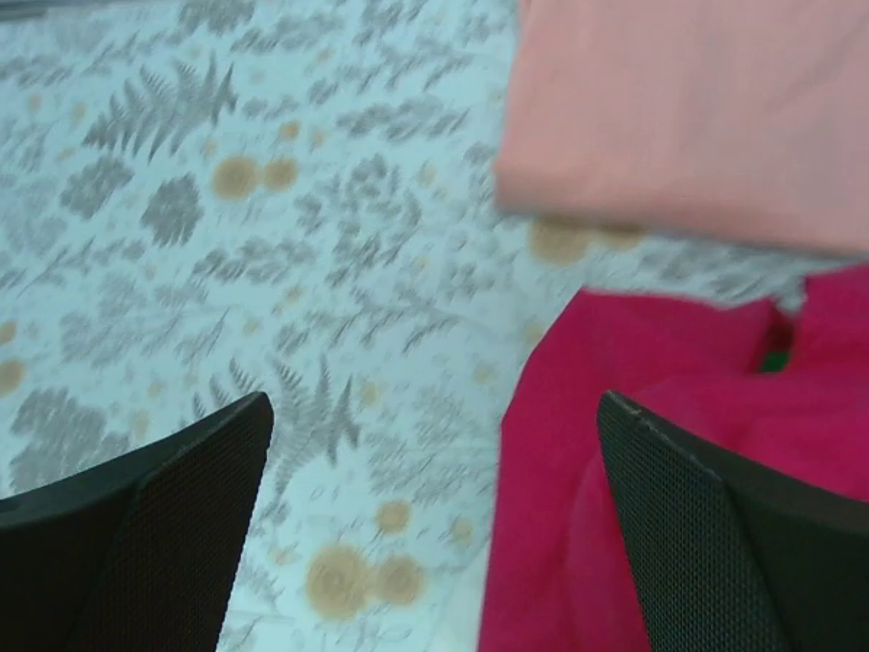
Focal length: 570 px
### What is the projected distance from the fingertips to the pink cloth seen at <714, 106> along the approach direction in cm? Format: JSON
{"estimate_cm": 23.6}

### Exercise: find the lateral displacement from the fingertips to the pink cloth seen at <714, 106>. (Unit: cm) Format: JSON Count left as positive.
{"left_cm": -16.3}

